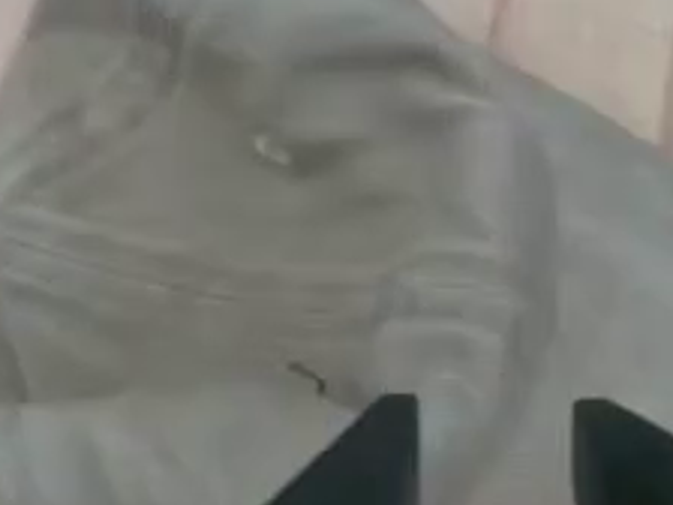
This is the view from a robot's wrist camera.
<question>Guess how far the point at (250, 40) is from the lens. In centimeters, please.</question>
<answer>18 centimeters</answer>
<question>Give an estimate of the distance between the point at (184, 440) and the hat located at (331, 278). In centimeters, please.</question>
<answer>5 centimeters</answer>
<question>How much distance separates the camera from the hat located at (331, 278) (centimeters)?</question>
<answer>18 centimeters</answer>
<question>The point at (274, 266) — depth (centimeters)?</question>
<answer>19 centimeters</answer>
